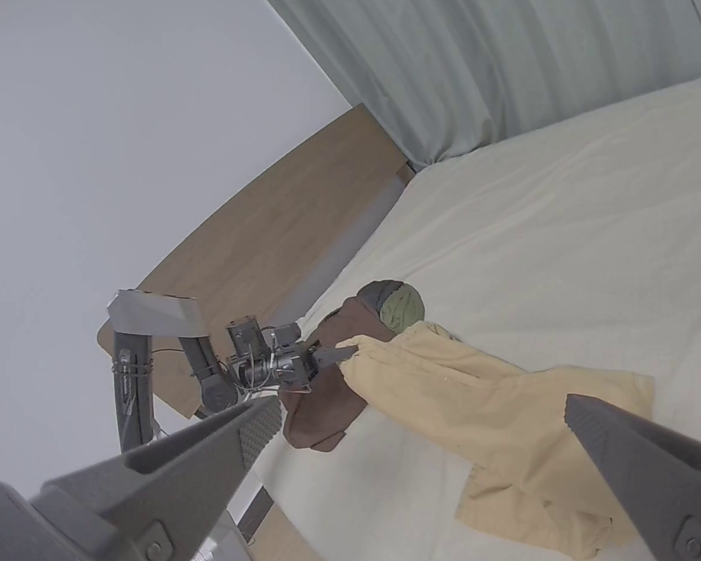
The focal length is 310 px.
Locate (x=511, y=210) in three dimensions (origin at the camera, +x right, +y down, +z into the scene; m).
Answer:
(0.423, -0.183, 0.726)

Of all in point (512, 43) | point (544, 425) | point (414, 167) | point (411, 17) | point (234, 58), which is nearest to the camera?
point (544, 425)

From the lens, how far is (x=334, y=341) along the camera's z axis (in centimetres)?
76.3

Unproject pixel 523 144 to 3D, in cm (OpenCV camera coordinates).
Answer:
(63.9, -51.2, 96.4)

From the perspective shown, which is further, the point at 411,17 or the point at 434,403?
the point at 411,17

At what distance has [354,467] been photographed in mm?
530

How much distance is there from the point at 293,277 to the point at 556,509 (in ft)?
3.490

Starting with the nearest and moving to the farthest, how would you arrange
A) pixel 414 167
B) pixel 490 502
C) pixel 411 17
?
pixel 490 502 → pixel 411 17 → pixel 414 167

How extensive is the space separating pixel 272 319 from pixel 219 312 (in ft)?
0.612

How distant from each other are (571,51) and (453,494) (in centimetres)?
130.5

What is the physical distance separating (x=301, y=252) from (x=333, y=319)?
17.73 inches

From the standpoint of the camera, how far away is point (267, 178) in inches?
45.99

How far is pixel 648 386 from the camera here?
246 millimetres

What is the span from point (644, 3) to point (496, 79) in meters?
0.642

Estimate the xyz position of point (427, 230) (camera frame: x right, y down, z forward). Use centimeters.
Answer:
(24.8, -16.2, 97.4)

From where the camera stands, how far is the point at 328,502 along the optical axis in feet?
1.668

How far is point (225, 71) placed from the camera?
1139 mm

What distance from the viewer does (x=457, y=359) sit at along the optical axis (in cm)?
45.7

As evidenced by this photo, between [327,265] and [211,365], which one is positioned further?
[327,265]

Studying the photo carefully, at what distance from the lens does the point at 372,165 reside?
4.671 ft

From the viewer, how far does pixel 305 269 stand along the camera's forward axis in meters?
1.211

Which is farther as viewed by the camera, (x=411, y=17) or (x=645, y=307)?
(x=411, y=17)

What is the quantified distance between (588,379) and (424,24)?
1338 millimetres
